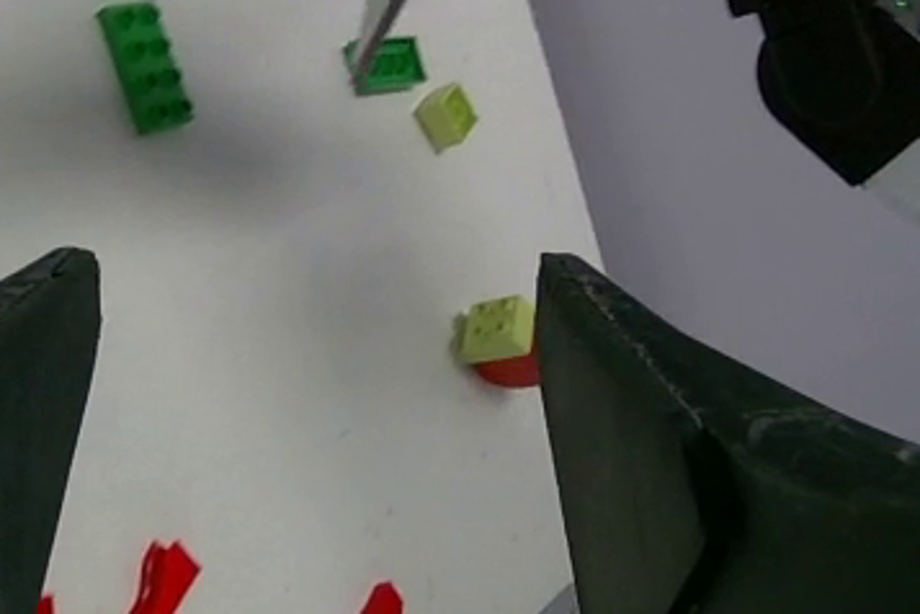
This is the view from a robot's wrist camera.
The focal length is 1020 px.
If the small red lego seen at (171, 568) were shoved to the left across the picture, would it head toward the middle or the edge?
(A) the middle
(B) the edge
(B) the edge

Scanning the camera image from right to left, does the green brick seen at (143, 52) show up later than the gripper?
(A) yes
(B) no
(A) yes

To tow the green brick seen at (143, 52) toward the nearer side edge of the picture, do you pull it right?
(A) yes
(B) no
(B) no

